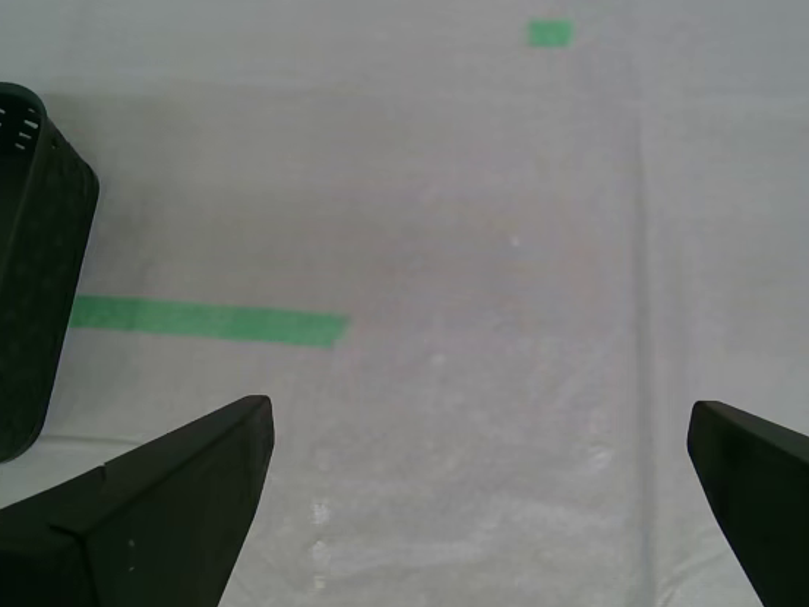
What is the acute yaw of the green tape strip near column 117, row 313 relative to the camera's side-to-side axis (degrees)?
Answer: 6°
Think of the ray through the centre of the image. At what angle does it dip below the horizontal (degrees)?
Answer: 72°
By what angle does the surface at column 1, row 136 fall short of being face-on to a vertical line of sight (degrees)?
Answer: 81°
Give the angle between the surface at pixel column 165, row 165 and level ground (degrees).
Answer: 0°
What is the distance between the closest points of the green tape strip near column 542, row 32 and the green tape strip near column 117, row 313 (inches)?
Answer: 8.5 inches
